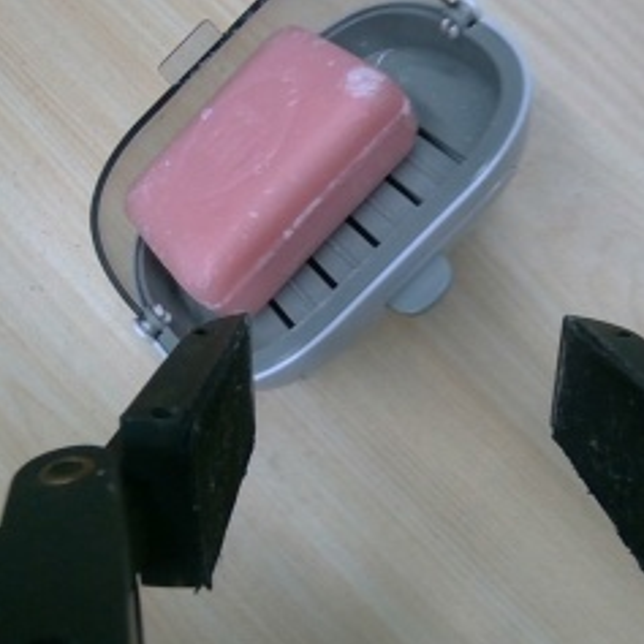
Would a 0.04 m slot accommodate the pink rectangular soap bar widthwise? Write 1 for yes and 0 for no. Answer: 0
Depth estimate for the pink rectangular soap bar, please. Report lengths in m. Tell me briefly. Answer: About 0.163 m from the camera.
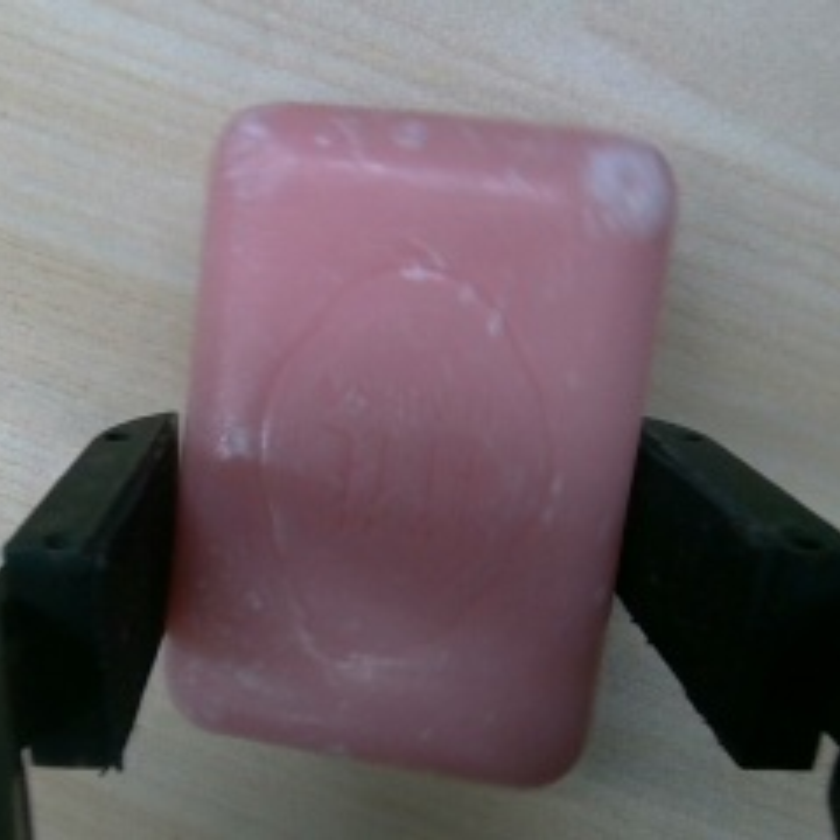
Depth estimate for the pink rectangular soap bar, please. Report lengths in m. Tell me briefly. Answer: About 0.078 m from the camera.
